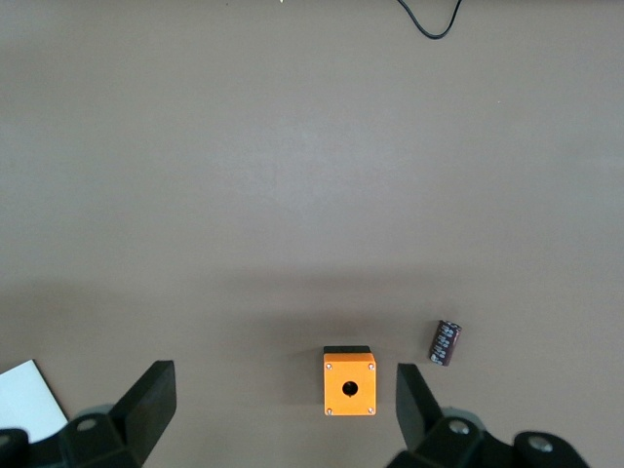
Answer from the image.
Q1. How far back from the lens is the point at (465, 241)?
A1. 574 millimetres.

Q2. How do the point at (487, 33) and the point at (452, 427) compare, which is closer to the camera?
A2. The closer one is the point at (452, 427).

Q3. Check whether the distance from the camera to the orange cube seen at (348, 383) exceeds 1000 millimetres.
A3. no

